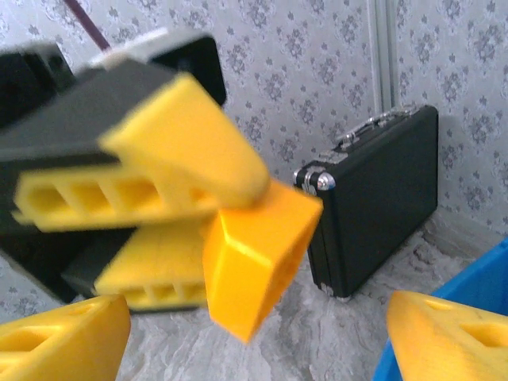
TCP centering move for the orange brick seen at (254, 254) (mm; positive means right and down) ... -1, -31
gripper advance to level with the black case seen at (389, 191) (mm) ... 341
the black case seen at (389, 191) left-right offset from the gripper axis (mm; count right as positive) ... +198
